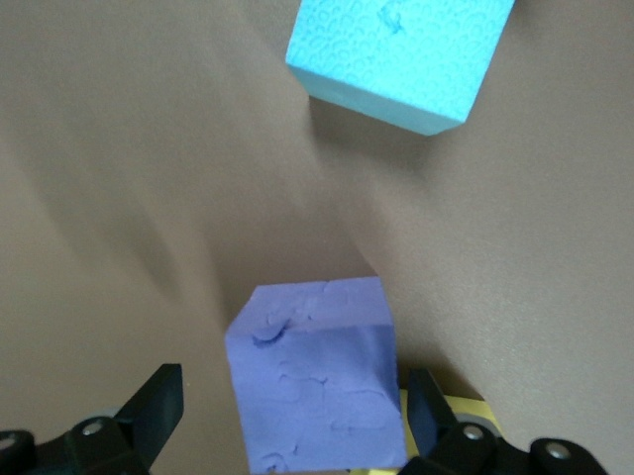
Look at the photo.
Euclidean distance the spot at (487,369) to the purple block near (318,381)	10.8 cm
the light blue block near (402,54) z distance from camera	11.4 cm
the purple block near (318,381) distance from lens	13.7 cm
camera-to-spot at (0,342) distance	21.4 cm
